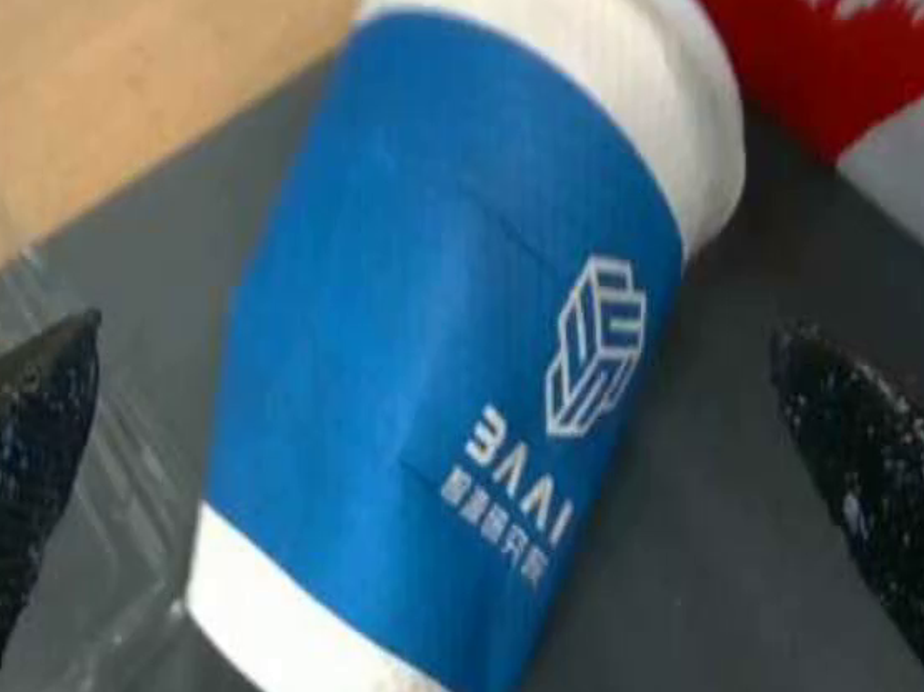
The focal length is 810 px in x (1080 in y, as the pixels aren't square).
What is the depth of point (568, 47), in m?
0.14
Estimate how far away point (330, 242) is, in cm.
15.3
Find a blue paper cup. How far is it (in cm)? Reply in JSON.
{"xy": [513, 172], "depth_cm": 14.2}
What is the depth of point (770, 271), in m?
0.20
